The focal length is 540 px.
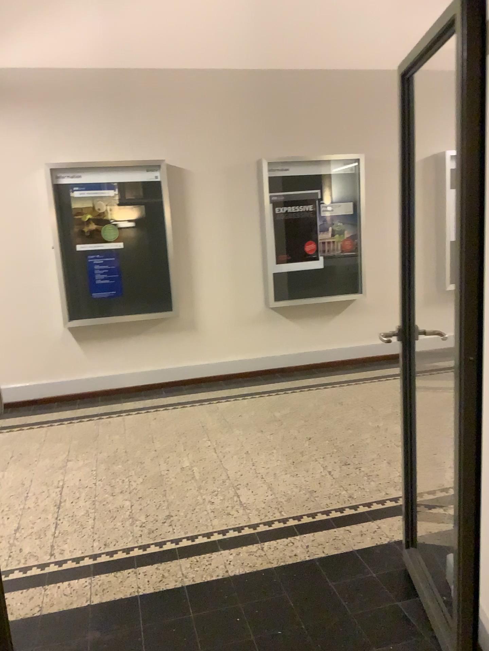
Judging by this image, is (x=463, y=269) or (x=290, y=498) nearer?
(x=463, y=269)

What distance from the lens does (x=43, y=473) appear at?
354cm

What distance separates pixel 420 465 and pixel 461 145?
6.60 feet

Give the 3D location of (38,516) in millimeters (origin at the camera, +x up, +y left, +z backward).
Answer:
(-1093, 1132, -2990)

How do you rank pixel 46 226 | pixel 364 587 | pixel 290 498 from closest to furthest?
pixel 364 587, pixel 290 498, pixel 46 226

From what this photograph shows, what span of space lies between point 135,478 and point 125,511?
423 millimetres

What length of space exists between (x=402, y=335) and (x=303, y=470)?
1.47 meters

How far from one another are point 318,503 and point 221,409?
1796mm

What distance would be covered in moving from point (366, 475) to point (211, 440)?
1210mm

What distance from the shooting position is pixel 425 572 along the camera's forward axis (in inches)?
84.1

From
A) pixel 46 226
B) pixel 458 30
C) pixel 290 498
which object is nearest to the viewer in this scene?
pixel 458 30

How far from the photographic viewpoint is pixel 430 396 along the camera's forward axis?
343 centimetres

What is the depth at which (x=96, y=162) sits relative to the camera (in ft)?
16.4

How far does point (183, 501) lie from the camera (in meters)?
3.07

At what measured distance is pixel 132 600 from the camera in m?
2.27

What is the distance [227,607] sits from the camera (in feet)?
7.18

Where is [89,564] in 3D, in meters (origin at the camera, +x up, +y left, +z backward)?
(-1.15, 0.72, -2.52)

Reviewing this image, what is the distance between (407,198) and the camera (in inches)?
83.9

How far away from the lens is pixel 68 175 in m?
4.99

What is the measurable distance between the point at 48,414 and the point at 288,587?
3093 mm

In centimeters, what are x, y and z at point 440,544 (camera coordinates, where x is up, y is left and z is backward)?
(-100, -87, -239)

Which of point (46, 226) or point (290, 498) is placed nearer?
point (290, 498)
